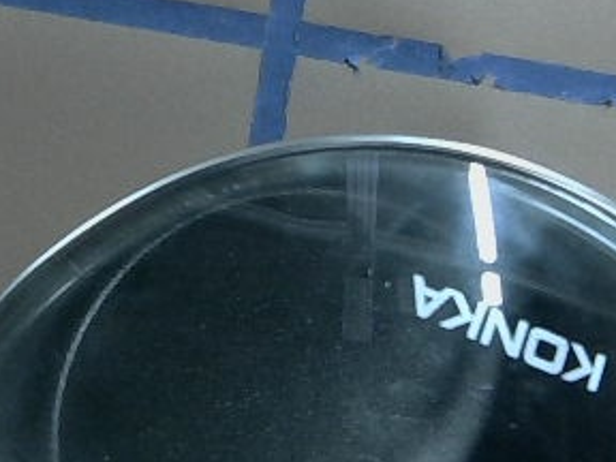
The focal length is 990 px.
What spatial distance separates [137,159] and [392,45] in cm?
8.1

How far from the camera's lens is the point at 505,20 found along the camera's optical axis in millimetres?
291

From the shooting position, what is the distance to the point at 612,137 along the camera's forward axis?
11.66 inches

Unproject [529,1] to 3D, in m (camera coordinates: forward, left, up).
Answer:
(0.290, -0.066, 0.068)

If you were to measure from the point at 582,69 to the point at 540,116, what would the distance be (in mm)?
19

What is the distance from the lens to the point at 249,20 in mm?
286

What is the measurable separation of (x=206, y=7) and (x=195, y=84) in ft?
0.074

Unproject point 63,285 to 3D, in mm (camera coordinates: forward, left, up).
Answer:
(228, 56, -12)

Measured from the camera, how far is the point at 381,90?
29.0 centimetres

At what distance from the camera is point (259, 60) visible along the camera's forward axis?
28.7 cm

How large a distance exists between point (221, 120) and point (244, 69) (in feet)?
0.054

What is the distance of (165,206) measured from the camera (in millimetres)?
230

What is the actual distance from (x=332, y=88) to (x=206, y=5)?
4.4 cm

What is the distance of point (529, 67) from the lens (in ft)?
0.959

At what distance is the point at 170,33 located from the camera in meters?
0.284

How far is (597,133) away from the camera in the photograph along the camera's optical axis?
29.6 centimetres

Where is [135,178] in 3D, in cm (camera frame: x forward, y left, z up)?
(28.7, 5.0, 1.5)
